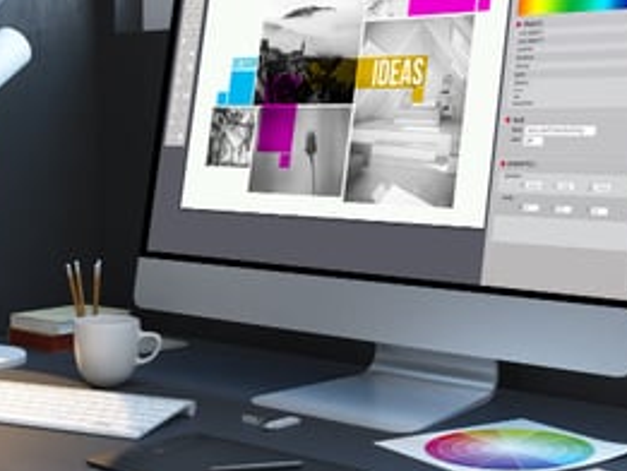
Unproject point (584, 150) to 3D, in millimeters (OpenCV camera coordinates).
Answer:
(270, -85, 1349)

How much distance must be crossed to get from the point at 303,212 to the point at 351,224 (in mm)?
70

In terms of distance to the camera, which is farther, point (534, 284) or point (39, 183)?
point (39, 183)

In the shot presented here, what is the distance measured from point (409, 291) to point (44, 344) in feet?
1.99

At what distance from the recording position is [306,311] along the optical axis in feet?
5.04

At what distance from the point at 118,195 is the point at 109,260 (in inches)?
4.2

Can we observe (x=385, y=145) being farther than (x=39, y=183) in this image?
No

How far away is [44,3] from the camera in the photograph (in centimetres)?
203

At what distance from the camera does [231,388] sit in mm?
1612

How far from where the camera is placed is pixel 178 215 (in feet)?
5.49

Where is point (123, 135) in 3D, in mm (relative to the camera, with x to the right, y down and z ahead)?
(-305, -161, 2109)

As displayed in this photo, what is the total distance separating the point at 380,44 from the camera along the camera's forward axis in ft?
4.95

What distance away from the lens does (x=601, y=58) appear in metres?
1.35

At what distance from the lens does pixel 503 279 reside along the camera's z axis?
1.39m

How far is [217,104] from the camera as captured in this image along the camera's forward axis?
1.65m

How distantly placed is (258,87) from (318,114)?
0.33ft

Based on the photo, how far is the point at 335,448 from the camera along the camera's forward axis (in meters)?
1.32

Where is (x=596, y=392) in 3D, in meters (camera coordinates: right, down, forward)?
(0.33, 0.19, 1.60)

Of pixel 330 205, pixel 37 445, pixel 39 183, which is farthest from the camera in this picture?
pixel 39 183

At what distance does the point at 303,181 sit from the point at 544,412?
14.9 inches

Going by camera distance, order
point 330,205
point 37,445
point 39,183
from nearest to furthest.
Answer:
point 37,445, point 330,205, point 39,183

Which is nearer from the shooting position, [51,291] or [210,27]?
[210,27]

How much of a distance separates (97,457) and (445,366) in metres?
0.47
